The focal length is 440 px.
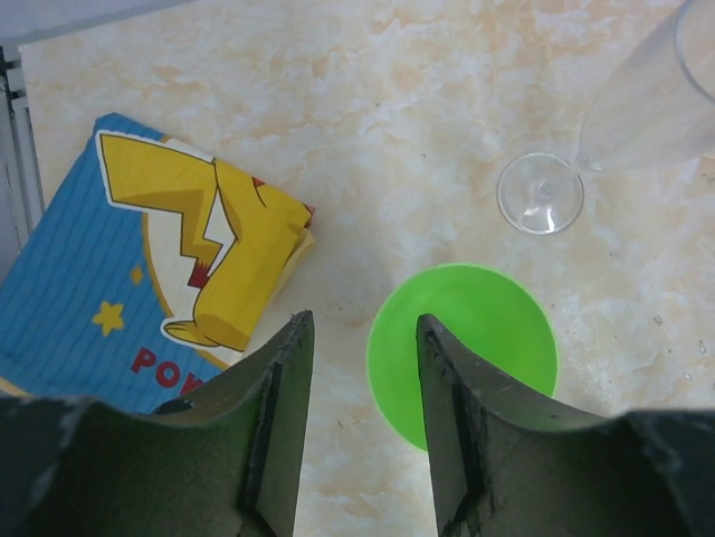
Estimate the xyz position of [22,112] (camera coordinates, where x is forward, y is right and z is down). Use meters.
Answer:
(0.405, -0.320, -0.147)

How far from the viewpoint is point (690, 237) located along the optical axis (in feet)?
1.134

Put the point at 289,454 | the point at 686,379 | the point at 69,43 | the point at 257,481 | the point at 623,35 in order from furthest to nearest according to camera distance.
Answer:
1. the point at 69,43
2. the point at 623,35
3. the point at 686,379
4. the point at 289,454
5. the point at 257,481

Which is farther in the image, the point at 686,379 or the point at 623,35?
the point at 623,35

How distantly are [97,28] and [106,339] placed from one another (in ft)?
0.909

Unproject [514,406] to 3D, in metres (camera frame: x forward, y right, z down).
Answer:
(0.074, 0.026, 0.023)

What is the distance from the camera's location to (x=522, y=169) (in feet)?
1.172

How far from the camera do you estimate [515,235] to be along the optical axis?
13.90 inches

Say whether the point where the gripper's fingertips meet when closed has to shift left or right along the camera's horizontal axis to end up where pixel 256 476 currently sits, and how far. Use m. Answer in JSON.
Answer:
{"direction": "left", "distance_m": 0.020}

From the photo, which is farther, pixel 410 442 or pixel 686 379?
pixel 686 379

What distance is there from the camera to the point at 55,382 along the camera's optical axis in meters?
0.340

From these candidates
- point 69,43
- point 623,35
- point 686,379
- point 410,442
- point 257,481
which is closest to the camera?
point 257,481

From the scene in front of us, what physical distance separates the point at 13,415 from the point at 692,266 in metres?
0.424

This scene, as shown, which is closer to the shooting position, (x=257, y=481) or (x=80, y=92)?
(x=257, y=481)

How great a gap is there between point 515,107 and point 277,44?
0.211 metres

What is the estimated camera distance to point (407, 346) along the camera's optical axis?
199mm

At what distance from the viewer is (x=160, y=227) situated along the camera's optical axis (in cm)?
35.3

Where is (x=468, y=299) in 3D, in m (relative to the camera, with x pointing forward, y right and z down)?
(0.199, 0.048, 0.014)

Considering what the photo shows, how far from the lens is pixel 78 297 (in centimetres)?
35.2

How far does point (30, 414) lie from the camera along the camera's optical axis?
0.112 ft

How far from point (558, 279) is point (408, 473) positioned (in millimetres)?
195

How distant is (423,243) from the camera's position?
356 mm

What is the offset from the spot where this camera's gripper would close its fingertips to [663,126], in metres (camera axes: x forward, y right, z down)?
(0.020, 0.117, -0.075)

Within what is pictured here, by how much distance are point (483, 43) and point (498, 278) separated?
26.9cm

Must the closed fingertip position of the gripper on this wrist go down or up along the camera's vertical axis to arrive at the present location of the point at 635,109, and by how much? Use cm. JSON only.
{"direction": "up", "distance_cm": 8.5}

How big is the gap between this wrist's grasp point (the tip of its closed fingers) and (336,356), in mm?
210

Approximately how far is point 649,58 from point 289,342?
0.549ft
